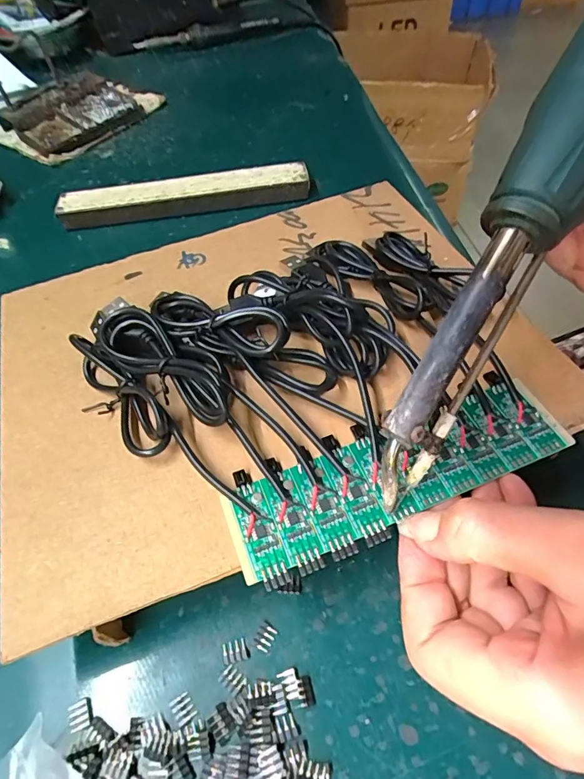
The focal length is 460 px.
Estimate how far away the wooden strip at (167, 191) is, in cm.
36.8
